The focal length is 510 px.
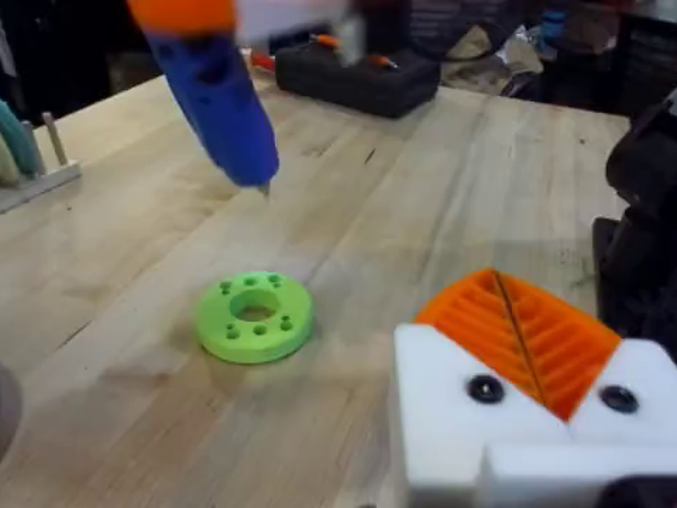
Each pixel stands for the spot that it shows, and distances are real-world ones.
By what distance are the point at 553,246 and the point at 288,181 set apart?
0.998ft

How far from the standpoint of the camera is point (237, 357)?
0.370m

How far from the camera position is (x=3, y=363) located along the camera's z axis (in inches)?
14.64

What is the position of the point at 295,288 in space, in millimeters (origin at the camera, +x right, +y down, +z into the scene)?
(-34, 28, 416)

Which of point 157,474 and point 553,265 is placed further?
point 553,265

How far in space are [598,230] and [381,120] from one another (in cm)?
37.4

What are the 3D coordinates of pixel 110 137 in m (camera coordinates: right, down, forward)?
(-0.291, -0.149, 0.683)

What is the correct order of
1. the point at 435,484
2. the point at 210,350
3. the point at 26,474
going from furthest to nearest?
the point at 210,350, the point at 26,474, the point at 435,484

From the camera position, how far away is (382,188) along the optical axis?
23.76 inches

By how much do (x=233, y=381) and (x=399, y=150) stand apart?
1.425 ft

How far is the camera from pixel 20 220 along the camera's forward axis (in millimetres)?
520

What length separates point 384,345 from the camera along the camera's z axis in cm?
39.5

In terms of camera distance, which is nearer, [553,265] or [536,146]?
[553,265]

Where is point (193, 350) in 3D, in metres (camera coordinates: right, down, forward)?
(-0.106, 0.071, 0.386)

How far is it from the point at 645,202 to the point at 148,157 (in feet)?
1.772

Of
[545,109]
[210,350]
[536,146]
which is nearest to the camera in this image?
[210,350]

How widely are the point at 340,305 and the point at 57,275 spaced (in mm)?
242

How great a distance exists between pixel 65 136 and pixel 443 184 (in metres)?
0.483

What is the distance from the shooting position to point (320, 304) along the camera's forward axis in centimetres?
43.3

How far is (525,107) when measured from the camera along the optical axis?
2.828 ft

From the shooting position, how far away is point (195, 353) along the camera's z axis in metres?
0.384

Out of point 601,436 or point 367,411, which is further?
point 367,411

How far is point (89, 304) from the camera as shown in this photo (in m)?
0.425
